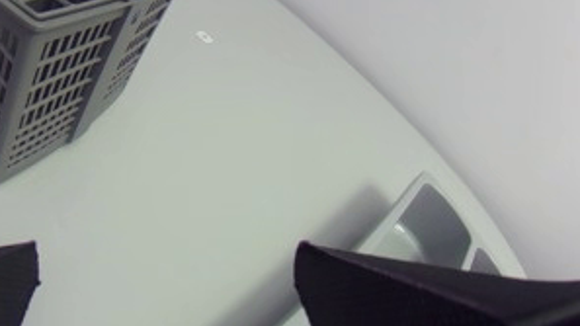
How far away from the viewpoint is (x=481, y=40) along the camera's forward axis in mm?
603

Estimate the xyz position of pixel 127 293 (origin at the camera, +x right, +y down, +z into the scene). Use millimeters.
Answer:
(-86, 74, 226)

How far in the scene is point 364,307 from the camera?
0.075m

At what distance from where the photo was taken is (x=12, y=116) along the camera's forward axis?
0.171 meters

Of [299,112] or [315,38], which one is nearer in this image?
[299,112]

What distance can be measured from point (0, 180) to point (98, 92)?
78mm

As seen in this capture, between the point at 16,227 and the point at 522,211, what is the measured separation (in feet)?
2.302

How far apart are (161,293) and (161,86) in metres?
0.191

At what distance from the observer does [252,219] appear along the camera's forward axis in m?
0.326

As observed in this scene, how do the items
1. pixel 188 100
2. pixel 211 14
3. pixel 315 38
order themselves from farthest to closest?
pixel 315 38, pixel 211 14, pixel 188 100

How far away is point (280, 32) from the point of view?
0.597 metres

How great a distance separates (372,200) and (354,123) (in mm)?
123

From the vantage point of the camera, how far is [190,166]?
1.053 feet

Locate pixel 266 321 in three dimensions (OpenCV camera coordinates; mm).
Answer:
(-11, 101, 274)

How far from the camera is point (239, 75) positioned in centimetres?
45.2

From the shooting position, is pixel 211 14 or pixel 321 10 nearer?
pixel 211 14

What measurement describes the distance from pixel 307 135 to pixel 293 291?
19.1 centimetres

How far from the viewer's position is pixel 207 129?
14.30 inches

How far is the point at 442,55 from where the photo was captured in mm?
636

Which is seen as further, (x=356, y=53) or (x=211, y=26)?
(x=356, y=53)

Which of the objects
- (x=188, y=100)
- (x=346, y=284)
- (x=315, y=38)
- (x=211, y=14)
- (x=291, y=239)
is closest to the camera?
(x=346, y=284)

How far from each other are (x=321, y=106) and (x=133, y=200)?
297 mm

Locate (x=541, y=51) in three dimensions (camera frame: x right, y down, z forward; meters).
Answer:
(0.384, -0.151, 0.568)
